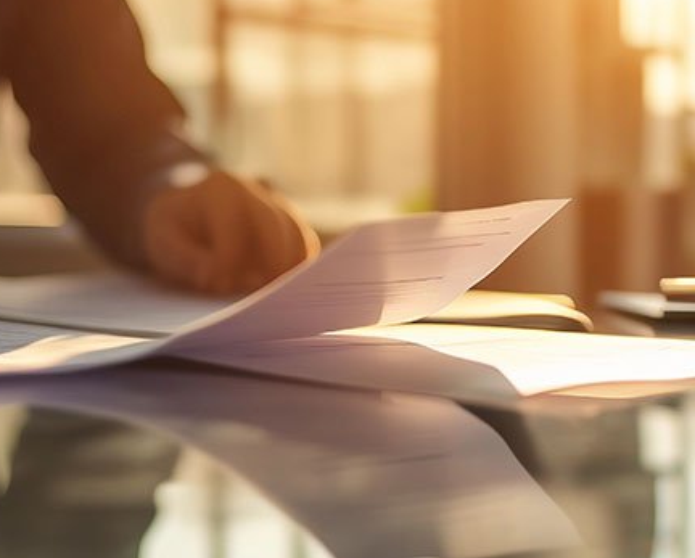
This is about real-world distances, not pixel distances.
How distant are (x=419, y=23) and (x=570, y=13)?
48 centimetres

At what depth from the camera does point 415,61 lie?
376 centimetres

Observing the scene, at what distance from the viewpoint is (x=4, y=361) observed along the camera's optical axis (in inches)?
16.0

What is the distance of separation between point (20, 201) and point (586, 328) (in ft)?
7.77

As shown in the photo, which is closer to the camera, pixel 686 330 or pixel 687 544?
pixel 687 544

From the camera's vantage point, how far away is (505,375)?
1.40 ft

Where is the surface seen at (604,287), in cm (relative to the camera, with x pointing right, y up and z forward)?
(65, -2, 311)

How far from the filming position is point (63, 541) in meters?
0.20

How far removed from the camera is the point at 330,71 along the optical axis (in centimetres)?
343

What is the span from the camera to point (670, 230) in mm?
3172

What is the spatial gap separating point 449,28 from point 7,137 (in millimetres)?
1547

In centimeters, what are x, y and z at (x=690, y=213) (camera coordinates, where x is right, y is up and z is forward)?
(115, 22, 414)

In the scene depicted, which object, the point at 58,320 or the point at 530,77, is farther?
the point at 530,77

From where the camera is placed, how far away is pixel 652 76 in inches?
160

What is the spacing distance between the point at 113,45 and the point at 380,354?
0.98 m

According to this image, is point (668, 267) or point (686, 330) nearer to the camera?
point (686, 330)

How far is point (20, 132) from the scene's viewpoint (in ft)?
9.18

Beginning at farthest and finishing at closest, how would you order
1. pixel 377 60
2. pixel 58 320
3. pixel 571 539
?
pixel 377 60 > pixel 58 320 > pixel 571 539

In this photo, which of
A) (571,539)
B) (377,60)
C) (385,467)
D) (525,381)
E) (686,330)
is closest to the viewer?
(571,539)

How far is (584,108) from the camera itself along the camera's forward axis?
12.6 feet

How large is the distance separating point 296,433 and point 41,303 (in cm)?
43

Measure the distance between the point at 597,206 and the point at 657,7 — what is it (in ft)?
3.55

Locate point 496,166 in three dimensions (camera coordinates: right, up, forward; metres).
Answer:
(0.48, 0.37, 3.93)
